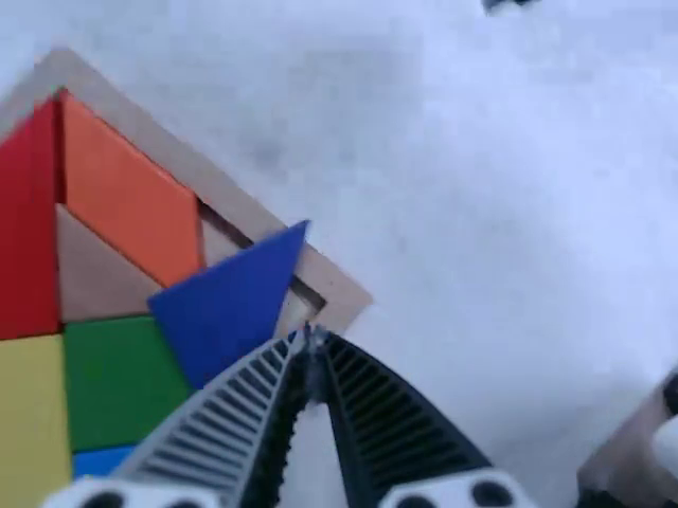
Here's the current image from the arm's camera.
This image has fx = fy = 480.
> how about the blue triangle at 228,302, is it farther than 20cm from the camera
no
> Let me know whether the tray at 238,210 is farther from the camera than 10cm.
yes
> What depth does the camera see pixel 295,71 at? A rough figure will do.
about 14cm
